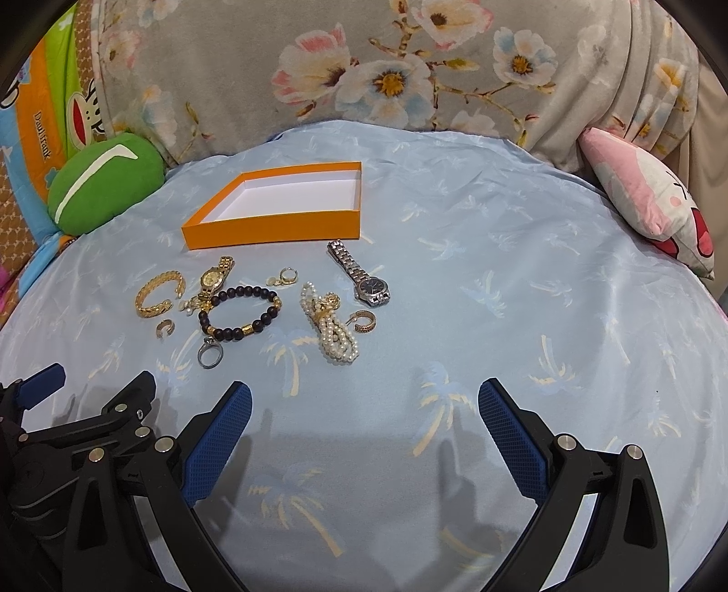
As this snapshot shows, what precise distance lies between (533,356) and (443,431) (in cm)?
8.7

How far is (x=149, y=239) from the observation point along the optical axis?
318 mm

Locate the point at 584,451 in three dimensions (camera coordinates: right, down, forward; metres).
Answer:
(0.064, 0.042, 0.055)

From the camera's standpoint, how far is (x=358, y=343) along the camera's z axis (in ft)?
0.601

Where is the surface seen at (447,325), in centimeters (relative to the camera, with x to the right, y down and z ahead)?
(5.8, 1.4, 19.3)

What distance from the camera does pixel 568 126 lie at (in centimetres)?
43.7

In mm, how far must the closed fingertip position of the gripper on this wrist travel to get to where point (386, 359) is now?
45

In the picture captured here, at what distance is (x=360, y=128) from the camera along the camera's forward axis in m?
0.526

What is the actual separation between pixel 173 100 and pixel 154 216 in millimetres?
352

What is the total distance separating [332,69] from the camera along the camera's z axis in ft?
1.434

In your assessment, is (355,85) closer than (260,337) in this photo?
No

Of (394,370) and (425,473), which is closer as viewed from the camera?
(425,473)

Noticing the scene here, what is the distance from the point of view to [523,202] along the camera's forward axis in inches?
15.23

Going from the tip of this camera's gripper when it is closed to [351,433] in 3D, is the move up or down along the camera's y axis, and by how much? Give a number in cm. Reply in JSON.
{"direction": "down", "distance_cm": 3.0}

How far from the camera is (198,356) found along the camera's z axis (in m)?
0.171

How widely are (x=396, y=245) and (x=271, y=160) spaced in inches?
15.93

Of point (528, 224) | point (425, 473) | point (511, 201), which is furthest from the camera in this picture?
point (511, 201)

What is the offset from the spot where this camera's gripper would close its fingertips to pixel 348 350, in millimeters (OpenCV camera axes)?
(-12, -8, 49)

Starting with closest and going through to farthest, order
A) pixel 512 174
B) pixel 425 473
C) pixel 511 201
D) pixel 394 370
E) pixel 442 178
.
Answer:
pixel 425 473, pixel 394 370, pixel 511 201, pixel 442 178, pixel 512 174

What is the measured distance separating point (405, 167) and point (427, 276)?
32.0 centimetres

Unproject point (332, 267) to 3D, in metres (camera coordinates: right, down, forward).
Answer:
(-0.030, -0.034, 0.247)

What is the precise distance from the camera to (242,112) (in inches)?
19.65

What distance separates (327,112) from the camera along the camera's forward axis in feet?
1.732

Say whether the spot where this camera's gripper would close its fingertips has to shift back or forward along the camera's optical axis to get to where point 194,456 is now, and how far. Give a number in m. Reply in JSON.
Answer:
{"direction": "back", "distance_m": 0.068}

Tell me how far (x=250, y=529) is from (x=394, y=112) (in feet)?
2.309

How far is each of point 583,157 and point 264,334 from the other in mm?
796

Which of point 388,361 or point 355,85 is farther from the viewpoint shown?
point 355,85
